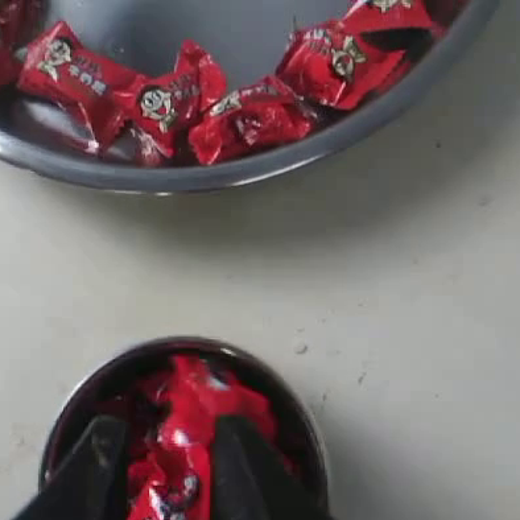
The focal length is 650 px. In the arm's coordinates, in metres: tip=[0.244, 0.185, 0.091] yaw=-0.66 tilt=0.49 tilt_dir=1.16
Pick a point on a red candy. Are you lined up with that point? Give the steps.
Red candy: at (261, 115)
Going straight down, the gripper lands at: (188, 441)
Gap right in the image ≈ 0.018 m
Gap up in the image ≈ 0.100 m
Image right, in the arm's axes = (cos(yaw), sin(yaw)) = (cos(-0.66), sin(-0.66)) = (0.790, -0.613)
Image up, in the arm's axes = (-sin(yaw), cos(yaw)) = (0.613, 0.790)
Move = gap right × image right + gap up × image up = 0.018 × (0.790, -0.613) + 0.100 × (0.613, 0.790) = (0.076, 0.068) m
Goal = tip + move = (0.244, 0.185) + (0.076, 0.068) = (0.320, 0.253) m
Length of the move = √(0.076² + 0.068²) = 0.102 m
Lined up (within 0.02 m)? 0.102 ≥ 0.02, so no
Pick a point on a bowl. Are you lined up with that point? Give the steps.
Bowl: at (127, 29)
Going straight down, the gripper lands at: (188, 441)
Gap right in the image ≈ -0.032 m
Gap up in the image ≈ 0.142 m
Image right, in the arm's axes = (cos(yaw), sin(yaw)) = (cos(-0.66), sin(-0.66)) = (0.790, -0.613)
Image up, in the arm's axes = (-sin(yaw), cos(yaw)) = (0.613, 0.790)
Move = gap right × image right + gap up × image up = -0.032 × (0.790, -0.613) + 0.142 × (0.613, 0.790) = (0.062, 0.132) m
Goal = tip + move = (0.244, 0.185) + (0.062, 0.132) = (0.306, 0.317) m
Length of the move = √(0.062² + 0.132²) = 0.146 m
Lined up (within 0.02 m)? 0.146 ≥ 0.02, so no
